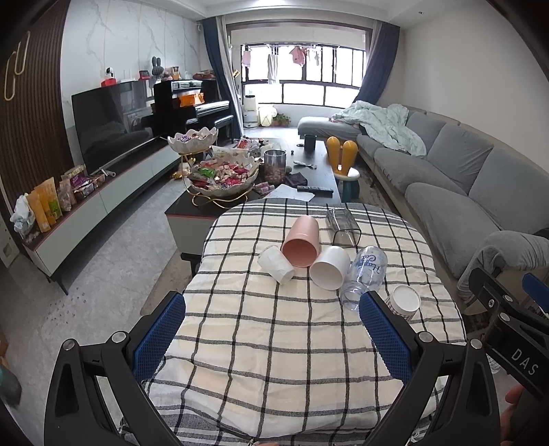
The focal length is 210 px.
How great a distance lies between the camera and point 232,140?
3.195 meters

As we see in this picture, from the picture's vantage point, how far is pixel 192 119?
2.043 meters

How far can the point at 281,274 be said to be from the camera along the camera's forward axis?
14.96 inches

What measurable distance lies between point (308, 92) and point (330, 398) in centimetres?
495.9

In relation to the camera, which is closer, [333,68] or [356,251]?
[356,251]

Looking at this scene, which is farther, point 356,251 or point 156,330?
point 356,251

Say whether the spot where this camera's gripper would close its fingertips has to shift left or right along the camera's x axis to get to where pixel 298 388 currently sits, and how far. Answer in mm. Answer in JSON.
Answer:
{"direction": "right", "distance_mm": 38}

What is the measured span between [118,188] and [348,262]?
5.414 feet

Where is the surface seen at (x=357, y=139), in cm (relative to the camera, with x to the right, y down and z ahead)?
(99.8, -109.3, 215.4)

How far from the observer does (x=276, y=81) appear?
11.576ft

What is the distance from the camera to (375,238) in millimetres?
501

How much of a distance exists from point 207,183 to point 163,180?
1633 millimetres

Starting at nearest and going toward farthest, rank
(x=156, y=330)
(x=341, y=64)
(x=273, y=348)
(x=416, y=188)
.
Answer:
1. (x=156, y=330)
2. (x=273, y=348)
3. (x=416, y=188)
4. (x=341, y=64)

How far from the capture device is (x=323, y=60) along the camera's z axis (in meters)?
3.238

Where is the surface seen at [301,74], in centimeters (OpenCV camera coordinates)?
(62.2, -336.1, 352.5)

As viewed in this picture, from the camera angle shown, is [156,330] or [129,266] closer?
[156,330]

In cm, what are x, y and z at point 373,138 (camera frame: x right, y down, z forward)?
(103.2, -96.5, 181.4)

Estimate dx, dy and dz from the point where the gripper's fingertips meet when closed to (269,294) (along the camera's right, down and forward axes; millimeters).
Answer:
(-4, 79, 249)

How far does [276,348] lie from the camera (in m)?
0.296

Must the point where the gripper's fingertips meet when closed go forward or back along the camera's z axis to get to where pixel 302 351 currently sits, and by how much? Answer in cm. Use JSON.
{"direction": "forward", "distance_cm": 16.0}

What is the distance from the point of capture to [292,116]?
4.188 meters

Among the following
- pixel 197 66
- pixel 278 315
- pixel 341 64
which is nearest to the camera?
pixel 278 315

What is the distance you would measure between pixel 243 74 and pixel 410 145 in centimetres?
372.5

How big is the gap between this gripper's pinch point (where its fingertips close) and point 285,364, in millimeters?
218

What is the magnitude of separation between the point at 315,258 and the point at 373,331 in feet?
1.089

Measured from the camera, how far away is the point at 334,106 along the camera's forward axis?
12.941 ft

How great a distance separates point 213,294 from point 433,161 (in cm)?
203.8
